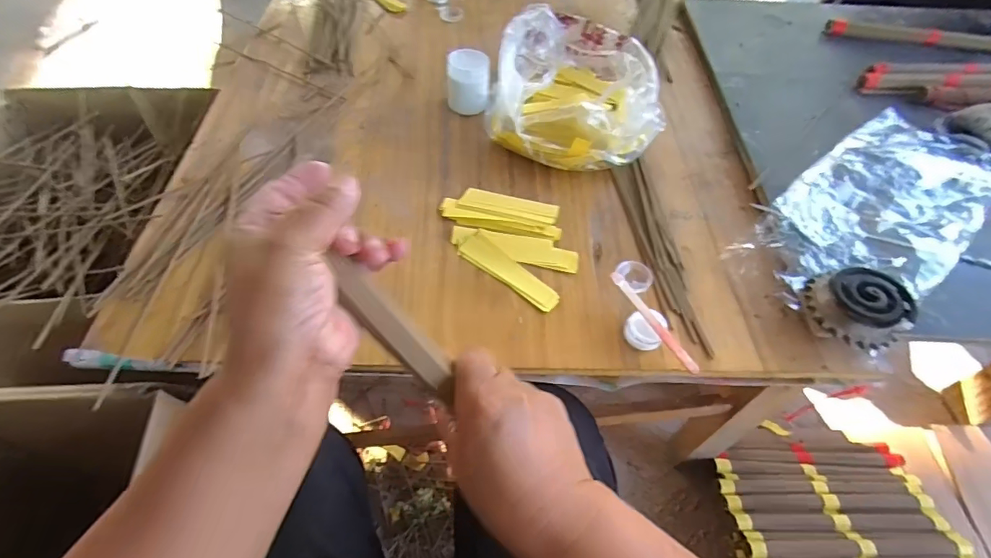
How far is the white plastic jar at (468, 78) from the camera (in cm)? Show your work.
Edge pixels: (468, 48), (468, 116)
Real size ≈ 9.3 cm
Size in pixels = 116 - 48 = 68 px
Focal length ≈ 490 px
Distance = focal length · real size / size in pixels = 490 · 9.3 / 68 = 67.0 cm
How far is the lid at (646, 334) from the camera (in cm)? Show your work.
Edge pixels: (623, 327), (667, 327)
Real size ≈ 4.4 cm
Size in pixels = 667 - 623 = 44 px
Distance = focal length · real size / size in pixels = 490 · 4.4 / 44 = 49.0 cm
